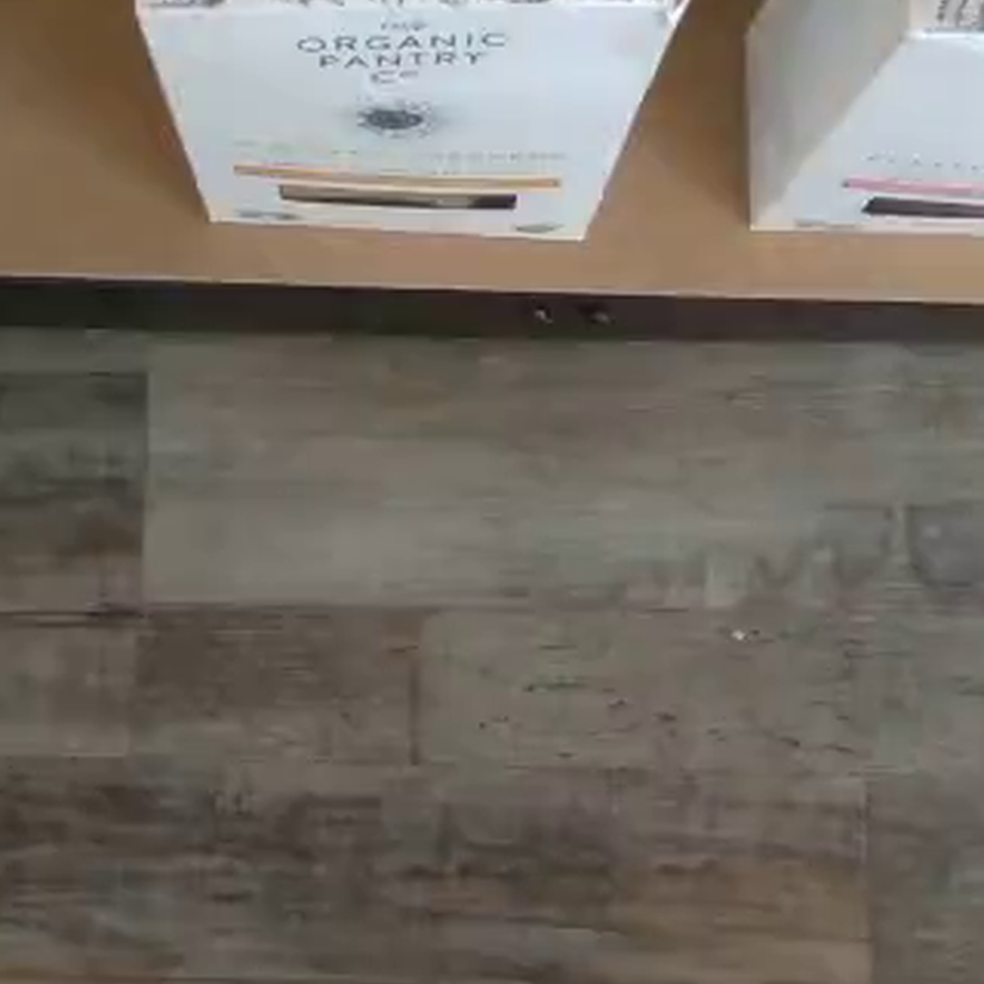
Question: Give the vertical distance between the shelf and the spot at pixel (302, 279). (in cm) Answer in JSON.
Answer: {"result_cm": 0.0}

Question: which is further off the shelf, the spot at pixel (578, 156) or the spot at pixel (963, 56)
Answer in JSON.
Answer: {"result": "spot at pixel (963, 56)"}

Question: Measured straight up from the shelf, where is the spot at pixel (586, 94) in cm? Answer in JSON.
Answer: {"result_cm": 13.1}

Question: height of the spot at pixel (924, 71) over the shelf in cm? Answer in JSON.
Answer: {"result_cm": 15.9}

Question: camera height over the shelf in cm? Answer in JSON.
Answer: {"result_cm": 57.3}

